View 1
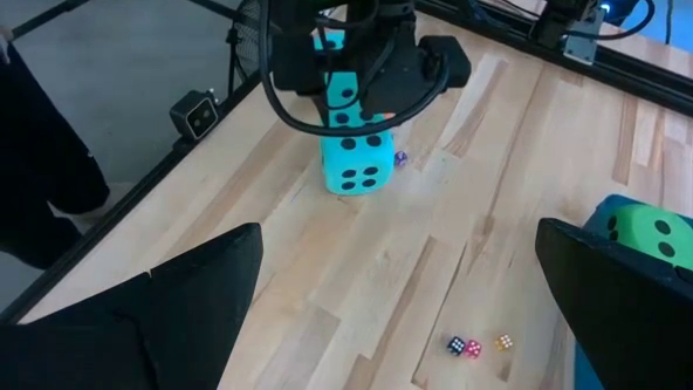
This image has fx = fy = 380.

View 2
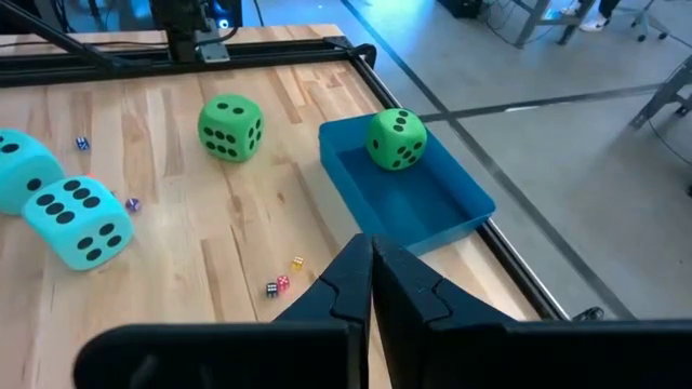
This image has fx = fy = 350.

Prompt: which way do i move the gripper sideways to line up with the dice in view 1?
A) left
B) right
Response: B

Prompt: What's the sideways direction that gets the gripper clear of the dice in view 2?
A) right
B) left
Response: A

